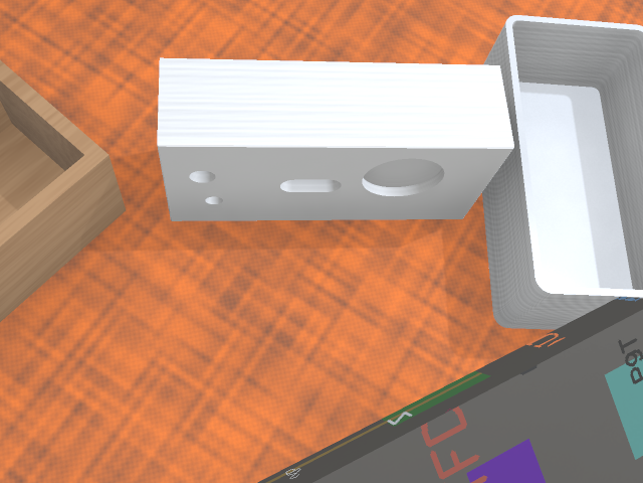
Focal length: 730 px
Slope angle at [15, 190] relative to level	0 deg
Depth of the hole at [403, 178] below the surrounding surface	4 millimeters
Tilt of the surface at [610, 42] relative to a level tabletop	90 deg
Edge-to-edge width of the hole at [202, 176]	10 millimeters
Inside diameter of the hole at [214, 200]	7 millimeters
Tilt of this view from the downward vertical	23 deg
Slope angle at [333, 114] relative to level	0 deg
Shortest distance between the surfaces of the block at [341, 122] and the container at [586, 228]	10 millimeters
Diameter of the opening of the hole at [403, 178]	33 millimeters
